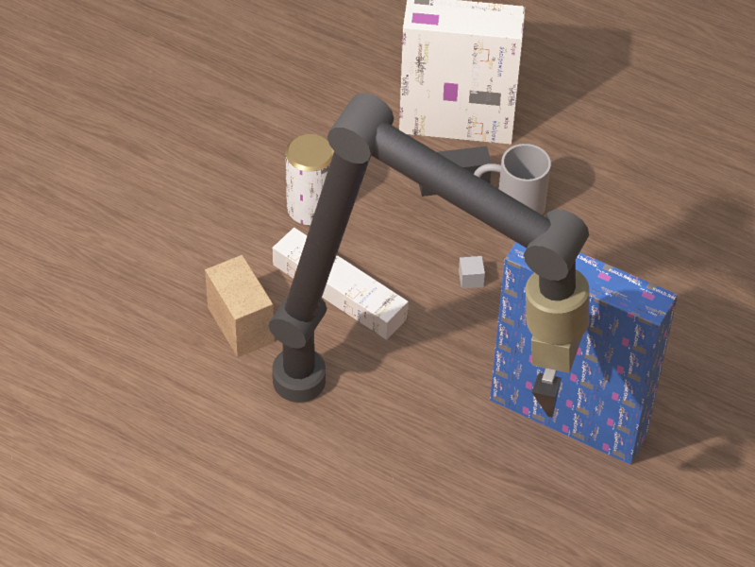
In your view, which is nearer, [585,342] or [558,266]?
[558,266]

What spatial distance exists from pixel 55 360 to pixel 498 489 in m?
0.60

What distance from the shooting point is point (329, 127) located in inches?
117.89

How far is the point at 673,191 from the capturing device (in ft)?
9.62

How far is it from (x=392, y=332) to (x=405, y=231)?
17.5cm

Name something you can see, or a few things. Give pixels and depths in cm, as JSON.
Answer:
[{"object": "can", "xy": [306, 175], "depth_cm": 279.5}]

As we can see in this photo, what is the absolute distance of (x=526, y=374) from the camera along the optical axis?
2.63 meters

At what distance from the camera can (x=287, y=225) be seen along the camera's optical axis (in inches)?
113.52

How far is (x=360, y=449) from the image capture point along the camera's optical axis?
2.66m

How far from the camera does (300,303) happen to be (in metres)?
2.55

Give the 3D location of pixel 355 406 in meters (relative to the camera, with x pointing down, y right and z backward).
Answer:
(0.158, -0.028, -2.703)

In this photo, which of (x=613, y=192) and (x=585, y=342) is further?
(x=613, y=192)

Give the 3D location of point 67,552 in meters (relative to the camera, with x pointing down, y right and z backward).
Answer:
(0.327, -0.378, -2.565)

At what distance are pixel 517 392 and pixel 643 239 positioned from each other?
34.5cm

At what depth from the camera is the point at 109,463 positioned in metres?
2.64

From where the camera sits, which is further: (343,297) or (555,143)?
(555,143)

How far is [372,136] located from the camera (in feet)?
7.39

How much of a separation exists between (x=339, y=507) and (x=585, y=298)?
19.02 inches
